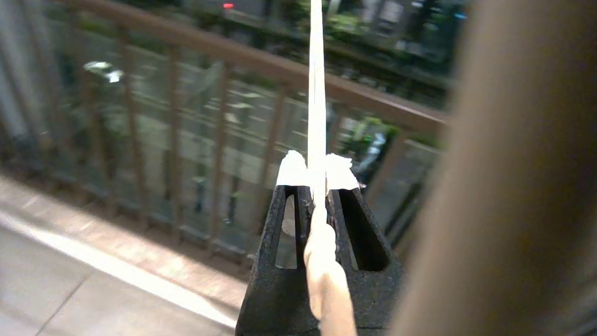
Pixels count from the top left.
The spot at pixel (108,277) sits 1.279 m from the camera.
Relative to the camera, the spot at pixel (142,229) sits at a depth of 1.169 m.
The distance between the lens and the spot at pixel (103,221) is 1.179 m.
The spot at pixel (96,323) lies at roughly 1.175 m from the camera.
The distance separating the spot at pixel (108,277) and the spot at pixel (112,150) is roughly 0.585 m.
The estimated distance from the spot at pixel (103,221) to the spot at pixel (78,268) is 0.280 m.
